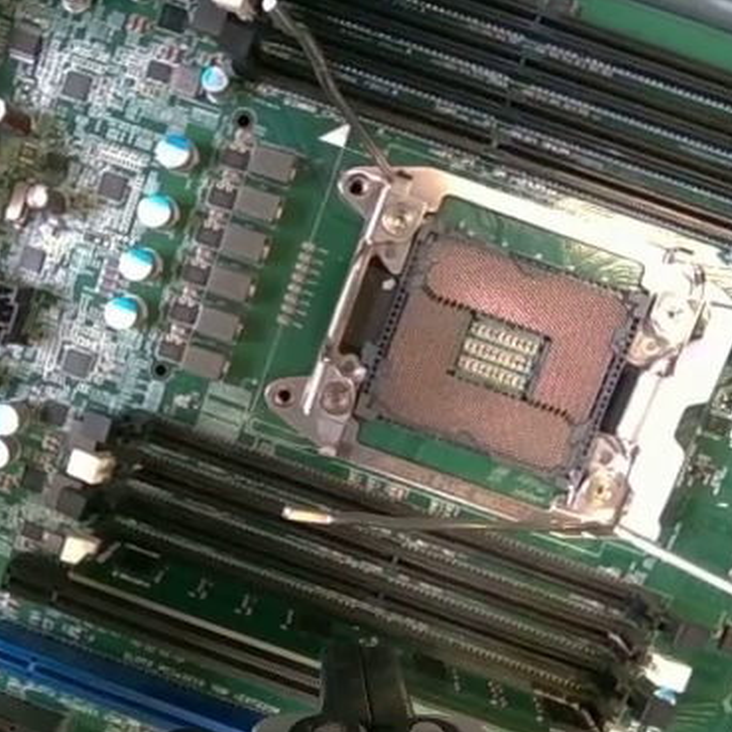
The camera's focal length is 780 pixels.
- For a grab at the centre of this view, which way would the grab be too far relative to the CPU socket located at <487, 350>, right or left?
- Left
- Looking at this photo's reflection in a mirror, which side of the picture is the CPU socket on, right or left?
- Left
- Moving the motherboard located at <610, 332> away from the photo's centre by pushing: which side is the pusher on, left or right?
- Left
- Pushing the motherboard located at <610, 332> from its left side in the image, would it travel toward the middle or the edge of the photo?
- The edge
